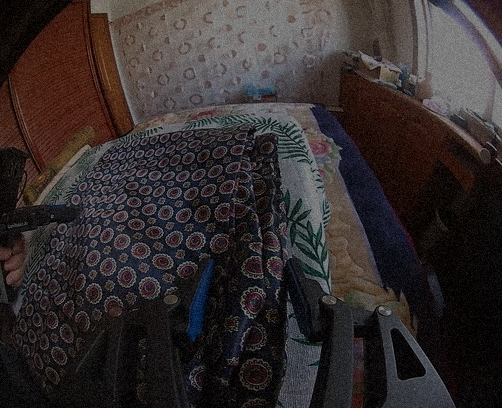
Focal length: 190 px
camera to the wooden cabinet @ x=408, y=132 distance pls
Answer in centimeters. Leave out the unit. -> 75.7
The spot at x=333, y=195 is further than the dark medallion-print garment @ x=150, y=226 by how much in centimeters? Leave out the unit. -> 37.7
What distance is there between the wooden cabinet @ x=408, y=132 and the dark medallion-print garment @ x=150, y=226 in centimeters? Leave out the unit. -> 123.6
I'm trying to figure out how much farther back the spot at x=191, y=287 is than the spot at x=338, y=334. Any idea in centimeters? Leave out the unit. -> 3.1
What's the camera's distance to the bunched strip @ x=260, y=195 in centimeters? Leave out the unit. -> 14.7
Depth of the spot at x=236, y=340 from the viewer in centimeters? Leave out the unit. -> 7.9
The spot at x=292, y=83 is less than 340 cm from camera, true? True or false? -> true
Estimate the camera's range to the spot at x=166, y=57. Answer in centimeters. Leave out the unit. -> 130.3
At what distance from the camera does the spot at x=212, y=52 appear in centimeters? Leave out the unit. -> 131.9
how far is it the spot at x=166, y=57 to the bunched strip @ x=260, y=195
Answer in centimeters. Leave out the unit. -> 208.2
